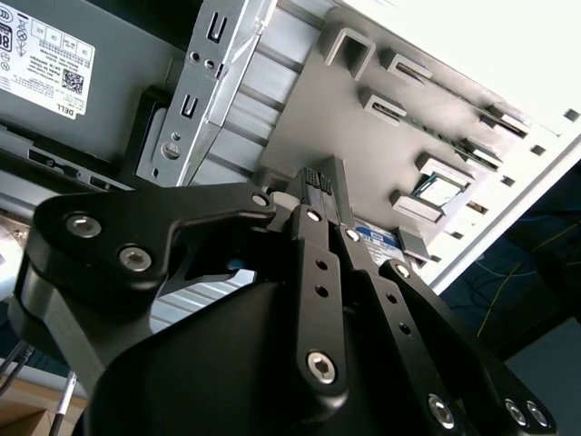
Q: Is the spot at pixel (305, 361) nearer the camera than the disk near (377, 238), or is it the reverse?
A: Looks like the spot at pixel (305, 361).
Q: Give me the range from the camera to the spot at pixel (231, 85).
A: The depth is 32.3 cm.
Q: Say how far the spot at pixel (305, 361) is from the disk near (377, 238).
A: Estimated: 32.5 cm.
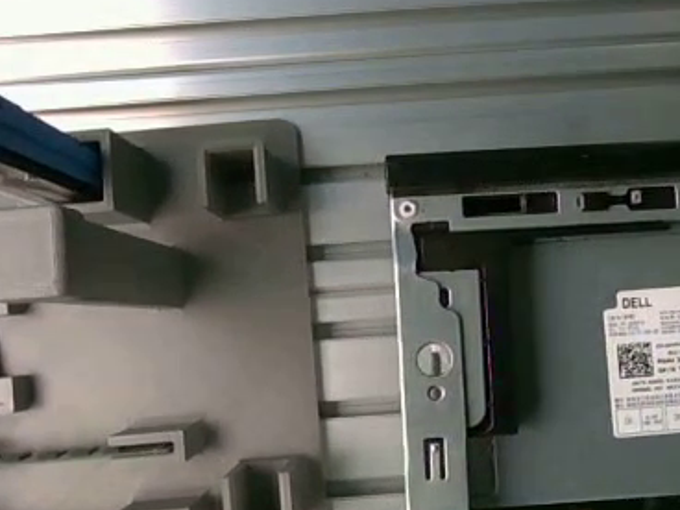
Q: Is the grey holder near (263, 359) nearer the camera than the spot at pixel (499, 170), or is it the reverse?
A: Looks like the spot at pixel (499, 170).
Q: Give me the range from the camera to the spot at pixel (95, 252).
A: The depth is 26.6 cm.
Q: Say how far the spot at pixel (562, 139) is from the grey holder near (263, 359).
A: Estimated: 18.8 cm.
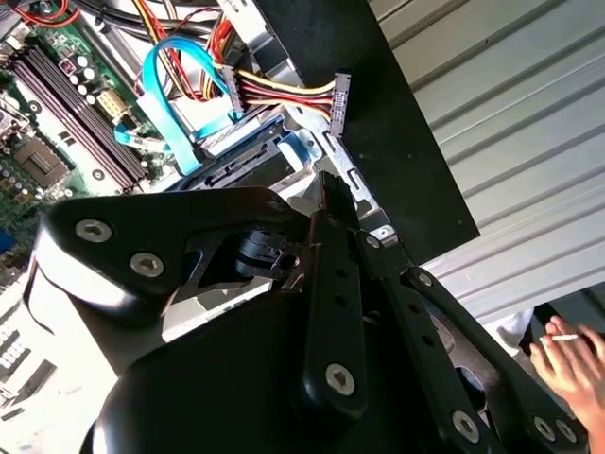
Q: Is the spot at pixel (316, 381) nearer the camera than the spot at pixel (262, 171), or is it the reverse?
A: Looks like the spot at pixel (316, 381).
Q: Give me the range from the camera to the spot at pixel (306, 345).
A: The depth is 7.0 cm.
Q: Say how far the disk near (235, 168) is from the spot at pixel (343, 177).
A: Estimated: 5.7 cm.
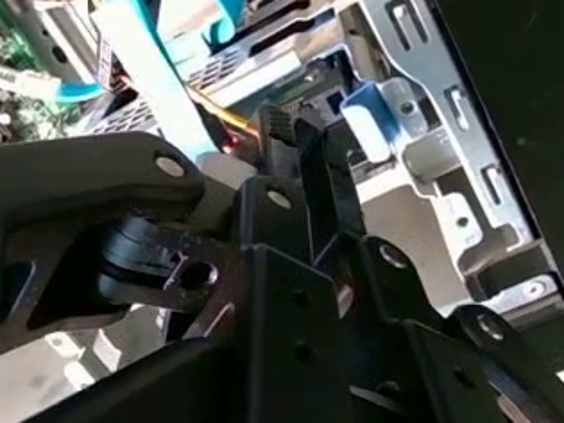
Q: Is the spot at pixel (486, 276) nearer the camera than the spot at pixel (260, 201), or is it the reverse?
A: Looks like the spot at pixel (260, 201).
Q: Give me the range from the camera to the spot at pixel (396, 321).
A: The depth is 10.8 cm.
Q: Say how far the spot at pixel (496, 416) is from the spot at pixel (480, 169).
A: Estimated: 8.5 cm.
